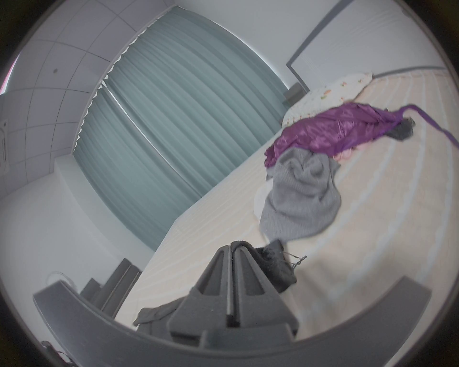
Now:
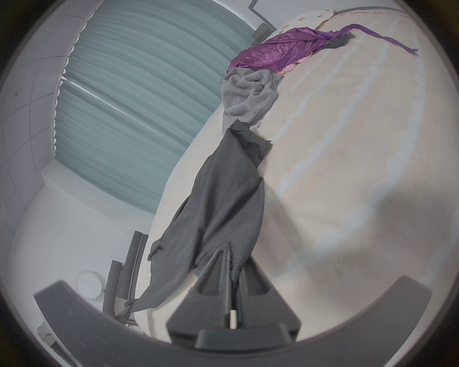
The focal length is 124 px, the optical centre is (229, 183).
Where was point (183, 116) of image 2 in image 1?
[205, 162]
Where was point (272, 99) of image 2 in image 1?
[337, 209]
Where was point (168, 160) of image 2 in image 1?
[179, 201]
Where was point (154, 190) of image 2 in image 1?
[157, 225]
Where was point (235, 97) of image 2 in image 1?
[290, 192]
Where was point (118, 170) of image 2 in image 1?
[128, 193]
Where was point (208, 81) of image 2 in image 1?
[237, 134]
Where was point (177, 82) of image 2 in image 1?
[207, 128]
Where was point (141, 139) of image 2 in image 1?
[159, 172]
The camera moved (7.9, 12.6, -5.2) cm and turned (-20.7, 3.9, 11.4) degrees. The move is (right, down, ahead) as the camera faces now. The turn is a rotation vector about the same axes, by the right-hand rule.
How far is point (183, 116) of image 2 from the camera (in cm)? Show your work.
In image 1: (205, 162)
Lens distortion: too large to triangulate
Estimated depth ≈ 131.8 cm
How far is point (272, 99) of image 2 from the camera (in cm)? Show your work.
In image 1: (337, 209)
Lens distortion: too large to triangulate
Estimated depth ≈ 22.9 cm
